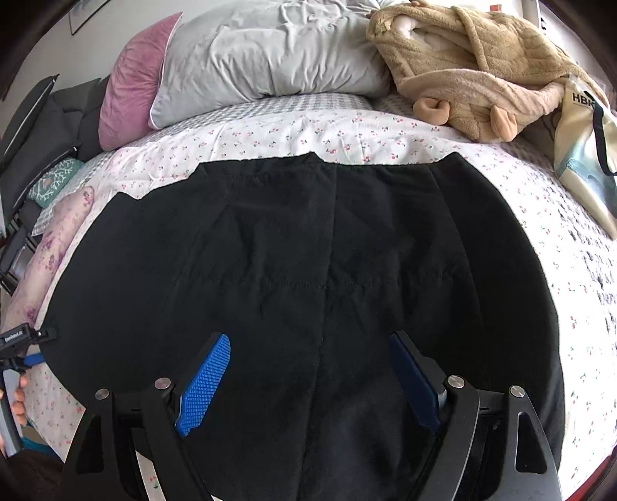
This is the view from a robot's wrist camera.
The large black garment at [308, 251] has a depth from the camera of 0.20 metres.
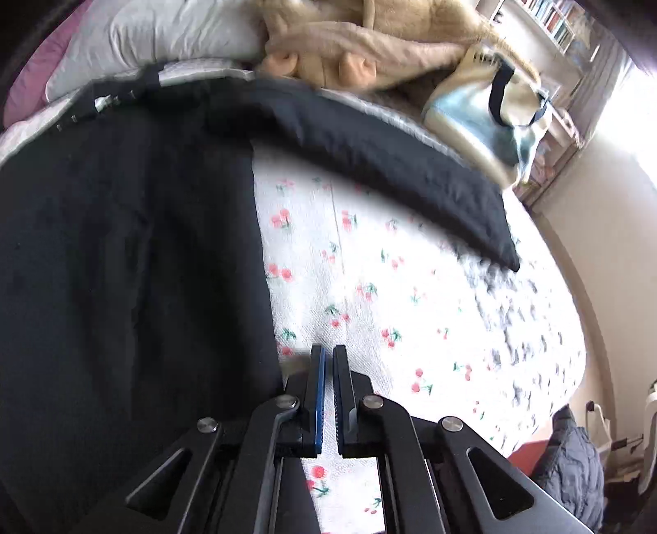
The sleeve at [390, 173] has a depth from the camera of 0.18 metres.
